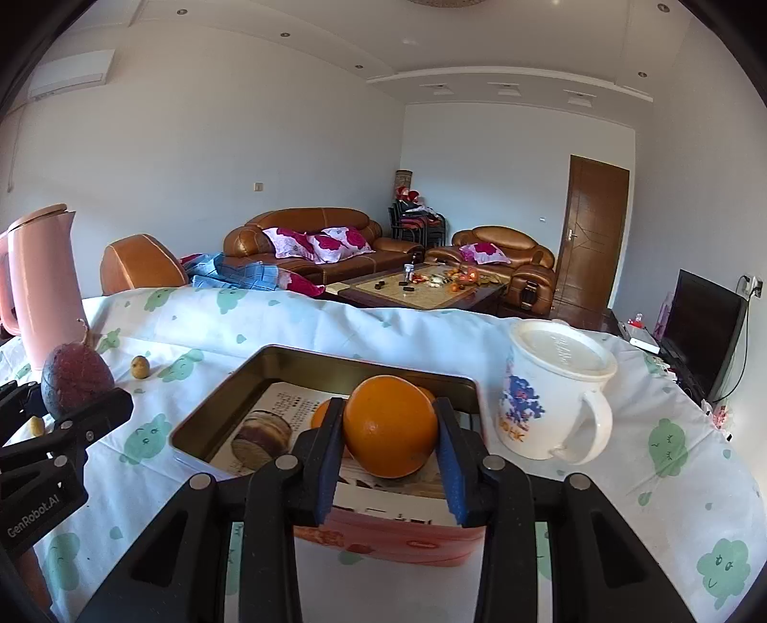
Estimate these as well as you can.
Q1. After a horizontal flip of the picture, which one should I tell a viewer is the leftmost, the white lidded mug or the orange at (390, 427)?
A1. The white lidded mug

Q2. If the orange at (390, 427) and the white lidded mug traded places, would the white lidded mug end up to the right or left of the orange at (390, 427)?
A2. Left

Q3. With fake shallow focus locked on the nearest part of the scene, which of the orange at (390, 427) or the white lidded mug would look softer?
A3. The white lidded mug

